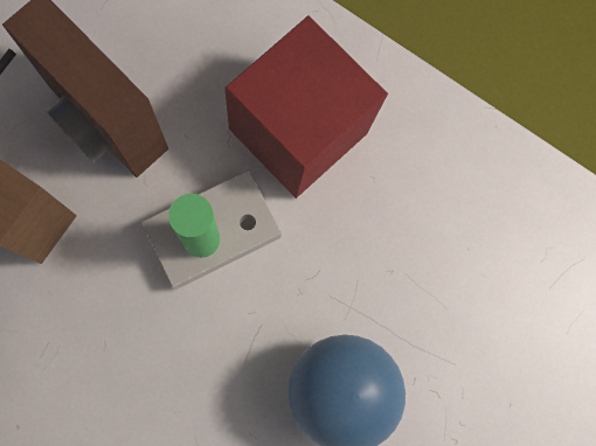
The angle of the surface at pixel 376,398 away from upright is 69°.
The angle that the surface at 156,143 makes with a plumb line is 0°.
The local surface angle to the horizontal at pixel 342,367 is 30°.
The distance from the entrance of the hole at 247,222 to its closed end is 1.2 cm.
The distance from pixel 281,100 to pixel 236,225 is 7.0 cm.
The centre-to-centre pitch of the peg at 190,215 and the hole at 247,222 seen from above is 2.6 cm.
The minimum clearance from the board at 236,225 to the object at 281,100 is 1.1 cm.
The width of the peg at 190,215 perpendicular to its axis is 2.0 cm.
